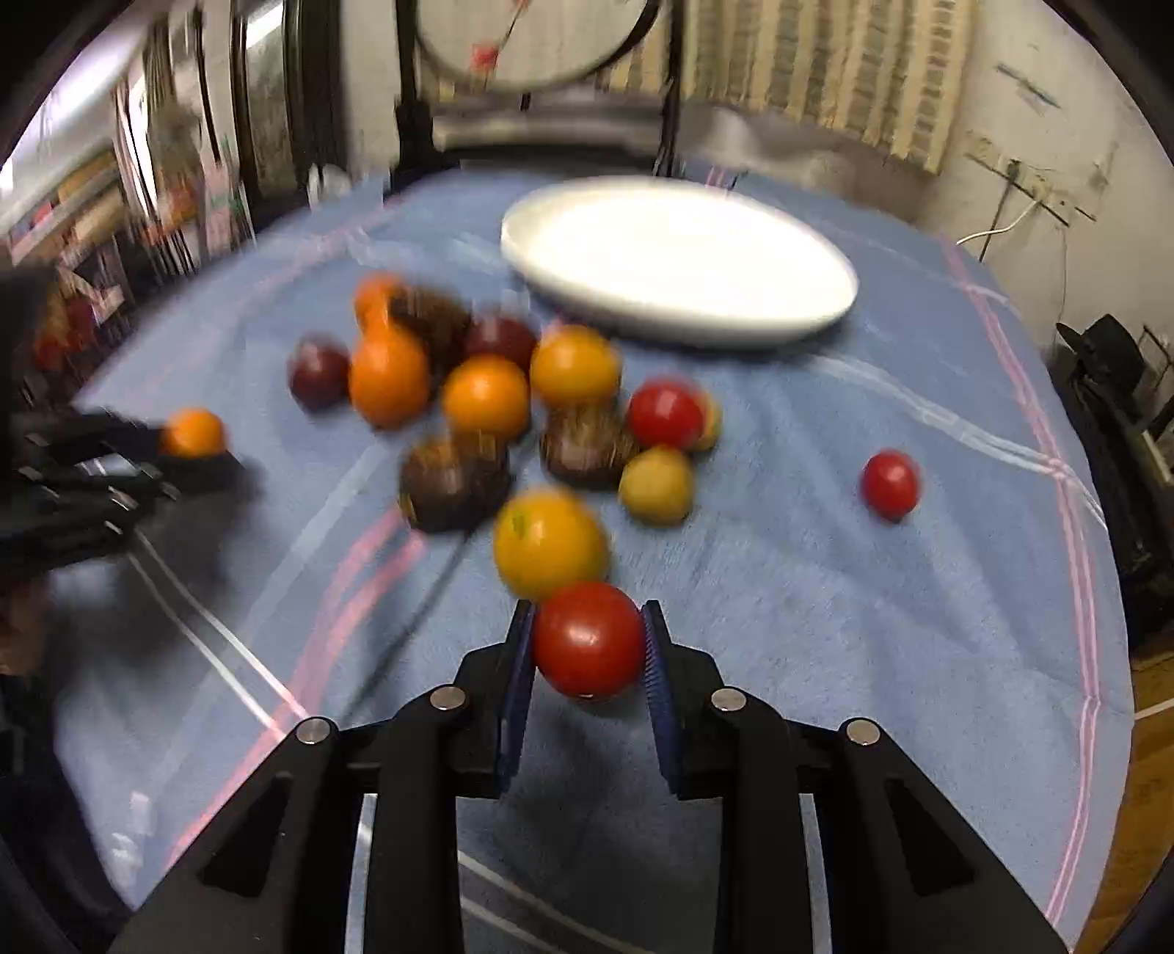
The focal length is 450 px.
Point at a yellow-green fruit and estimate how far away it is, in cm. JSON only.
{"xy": [658, 478], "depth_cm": 16.2}
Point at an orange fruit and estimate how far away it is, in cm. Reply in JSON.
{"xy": [486, 392], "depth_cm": 18.0}
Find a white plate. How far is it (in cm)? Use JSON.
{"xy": [690, 263], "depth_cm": 30.3}
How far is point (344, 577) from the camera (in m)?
0.16
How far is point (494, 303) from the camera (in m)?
0.27
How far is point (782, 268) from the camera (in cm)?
30.5
